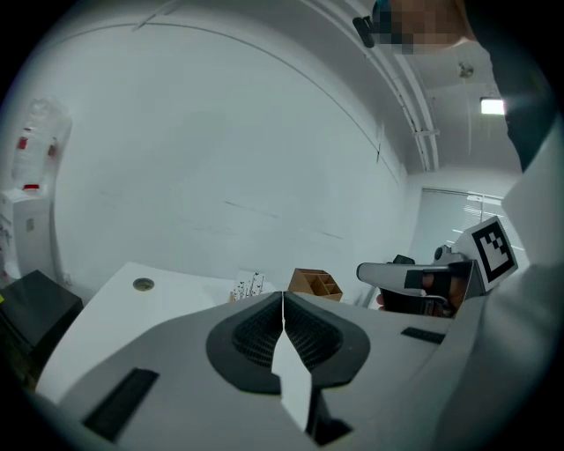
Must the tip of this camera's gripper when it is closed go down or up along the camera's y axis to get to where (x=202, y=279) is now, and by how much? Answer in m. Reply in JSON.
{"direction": "down", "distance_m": 0.155}

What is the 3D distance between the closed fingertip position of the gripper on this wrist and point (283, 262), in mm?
774

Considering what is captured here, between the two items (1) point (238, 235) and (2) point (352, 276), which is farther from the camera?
(2) point (352, 276)

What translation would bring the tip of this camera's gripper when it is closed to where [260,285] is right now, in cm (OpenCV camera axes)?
(-7.6, 13.0, 27.4)

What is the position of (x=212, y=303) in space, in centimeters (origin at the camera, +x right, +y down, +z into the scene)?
(-21.9, 24.4, 35.6)

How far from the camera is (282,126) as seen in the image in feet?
2.253

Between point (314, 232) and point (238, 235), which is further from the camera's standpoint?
point (314, 232)

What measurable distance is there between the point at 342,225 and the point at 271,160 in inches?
30.69

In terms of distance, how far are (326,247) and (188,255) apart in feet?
3.107

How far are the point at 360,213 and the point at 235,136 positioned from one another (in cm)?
122.4

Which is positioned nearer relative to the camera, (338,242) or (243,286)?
(243,286)

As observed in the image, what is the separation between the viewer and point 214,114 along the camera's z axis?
0.511 metres

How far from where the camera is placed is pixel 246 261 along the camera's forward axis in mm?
739

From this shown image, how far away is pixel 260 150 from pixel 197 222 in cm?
49.9

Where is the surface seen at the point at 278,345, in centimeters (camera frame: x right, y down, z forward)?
(-1.2, 31.6, 28.0)

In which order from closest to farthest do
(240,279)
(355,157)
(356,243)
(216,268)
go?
(240,279) → (216,268) → (355,157) → (356,243)

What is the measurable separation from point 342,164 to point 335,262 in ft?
2.757

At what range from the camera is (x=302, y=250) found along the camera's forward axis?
0.922 m

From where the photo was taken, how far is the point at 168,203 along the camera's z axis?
50.5 centimetres

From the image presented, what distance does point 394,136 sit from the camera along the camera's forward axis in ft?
4.781

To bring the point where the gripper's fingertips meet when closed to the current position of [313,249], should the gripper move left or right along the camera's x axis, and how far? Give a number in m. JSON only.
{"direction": "right", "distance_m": 0.221}

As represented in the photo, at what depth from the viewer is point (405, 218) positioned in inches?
77.61

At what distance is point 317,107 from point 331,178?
21.54 inches

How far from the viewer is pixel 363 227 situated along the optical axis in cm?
125.8

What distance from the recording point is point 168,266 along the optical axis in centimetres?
54.2

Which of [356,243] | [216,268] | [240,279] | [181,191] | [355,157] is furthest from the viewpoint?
[356,243]

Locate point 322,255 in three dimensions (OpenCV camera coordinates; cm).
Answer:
(31.6, 23.2, 102.7)
